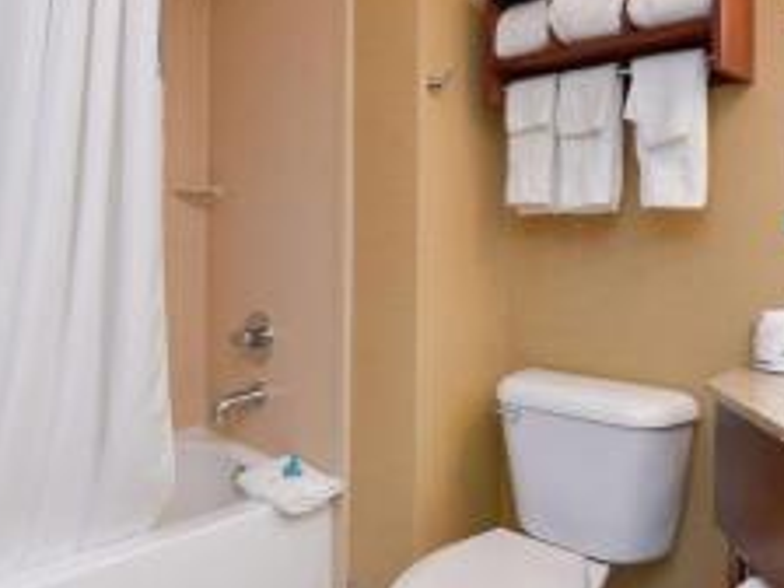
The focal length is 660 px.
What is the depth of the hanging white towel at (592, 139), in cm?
150.5
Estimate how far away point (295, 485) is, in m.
1.72
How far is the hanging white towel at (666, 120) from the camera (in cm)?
137.9
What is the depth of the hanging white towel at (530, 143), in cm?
159.2
